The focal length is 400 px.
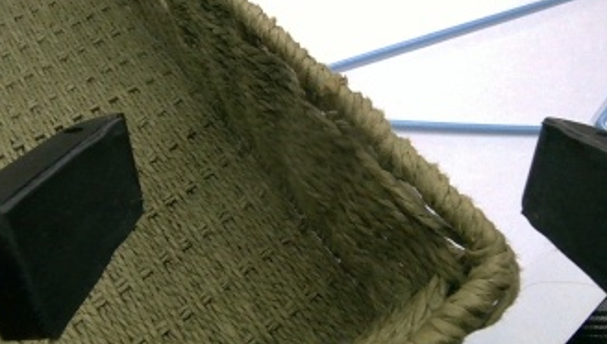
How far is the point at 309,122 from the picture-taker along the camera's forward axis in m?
0.111

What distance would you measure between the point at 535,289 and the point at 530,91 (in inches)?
5.00

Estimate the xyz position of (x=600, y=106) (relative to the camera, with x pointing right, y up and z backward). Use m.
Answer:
(0.187, 0.042, -0.248)

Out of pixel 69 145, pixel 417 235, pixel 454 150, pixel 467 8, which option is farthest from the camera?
pixel 467 8

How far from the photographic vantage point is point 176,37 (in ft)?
0.647

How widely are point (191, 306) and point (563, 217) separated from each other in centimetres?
15.4

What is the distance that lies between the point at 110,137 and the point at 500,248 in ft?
0.252

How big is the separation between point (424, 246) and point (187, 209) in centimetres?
14.0

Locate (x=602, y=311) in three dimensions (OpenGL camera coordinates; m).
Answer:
(0.164, -0.077, -0.217)

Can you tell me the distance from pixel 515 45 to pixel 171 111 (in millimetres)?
230

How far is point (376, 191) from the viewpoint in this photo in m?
0.099

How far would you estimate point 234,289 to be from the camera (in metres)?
0.186

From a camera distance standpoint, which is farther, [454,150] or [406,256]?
[454,150]

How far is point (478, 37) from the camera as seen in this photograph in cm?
27.2

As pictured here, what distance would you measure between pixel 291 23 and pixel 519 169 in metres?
0.170

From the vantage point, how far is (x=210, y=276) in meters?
0.189

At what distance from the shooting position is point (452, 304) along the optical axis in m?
0.073

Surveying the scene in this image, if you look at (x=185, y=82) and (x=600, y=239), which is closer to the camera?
(x=600, y=239)

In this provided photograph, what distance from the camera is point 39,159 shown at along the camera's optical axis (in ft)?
0.222

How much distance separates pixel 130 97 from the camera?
23.6 centimetres

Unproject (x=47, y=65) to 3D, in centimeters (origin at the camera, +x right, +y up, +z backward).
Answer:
(-15.6, 6.5, -24.5)

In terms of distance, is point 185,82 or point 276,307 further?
point 185,82

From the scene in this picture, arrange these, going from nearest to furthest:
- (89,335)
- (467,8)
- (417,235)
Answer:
(417,235) < (89,335) < (467,8)
